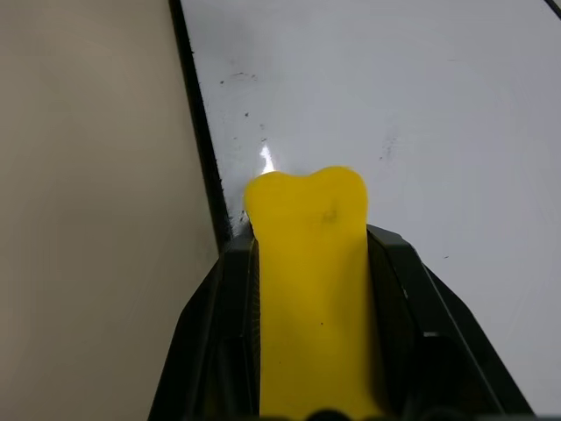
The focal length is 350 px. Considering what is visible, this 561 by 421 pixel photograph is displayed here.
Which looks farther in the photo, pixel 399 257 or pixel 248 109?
pixel 248 109

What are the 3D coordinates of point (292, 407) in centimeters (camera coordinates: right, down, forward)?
(0.4, 4.3, 7.5)

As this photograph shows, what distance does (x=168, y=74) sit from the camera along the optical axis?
0.121 m

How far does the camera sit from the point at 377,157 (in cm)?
12.3

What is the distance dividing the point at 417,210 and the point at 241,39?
3.62 inches

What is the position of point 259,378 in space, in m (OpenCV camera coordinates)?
(-0.003, 0.037, 0.075)

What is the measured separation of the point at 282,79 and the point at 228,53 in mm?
23

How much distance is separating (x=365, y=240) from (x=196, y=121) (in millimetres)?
68

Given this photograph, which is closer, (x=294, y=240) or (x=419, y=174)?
(x=294, y=240)

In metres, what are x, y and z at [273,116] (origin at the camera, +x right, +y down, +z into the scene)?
(-0.001, -0.033, 0.123)

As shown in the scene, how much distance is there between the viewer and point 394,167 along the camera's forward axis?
12.2 cm

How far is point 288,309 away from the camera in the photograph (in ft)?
0.269

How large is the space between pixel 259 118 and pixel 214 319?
78 mm

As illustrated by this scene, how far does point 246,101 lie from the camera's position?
0.123 meters

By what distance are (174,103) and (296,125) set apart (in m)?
0.042

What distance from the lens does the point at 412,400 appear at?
67mm

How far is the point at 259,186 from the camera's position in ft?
0.311

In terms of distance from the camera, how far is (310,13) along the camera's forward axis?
0.473 ft

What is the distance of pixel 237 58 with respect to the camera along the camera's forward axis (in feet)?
0.425

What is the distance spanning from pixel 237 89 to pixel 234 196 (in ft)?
0.137

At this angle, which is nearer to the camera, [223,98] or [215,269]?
[215,269]
